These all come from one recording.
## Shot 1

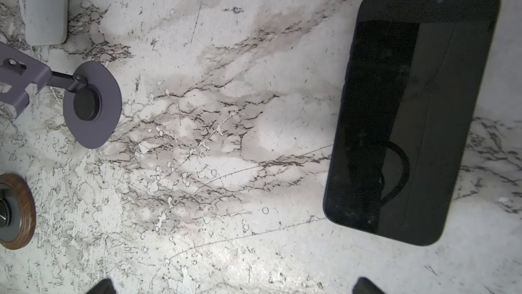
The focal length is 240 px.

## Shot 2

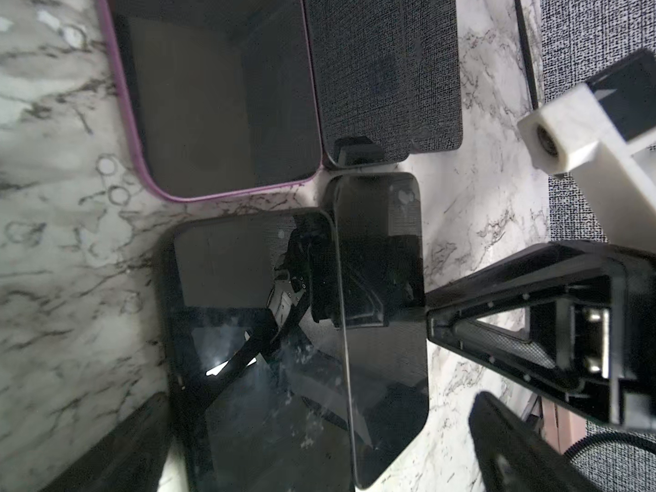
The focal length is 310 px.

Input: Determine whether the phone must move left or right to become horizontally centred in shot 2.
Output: right
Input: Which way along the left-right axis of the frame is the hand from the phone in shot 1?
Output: left
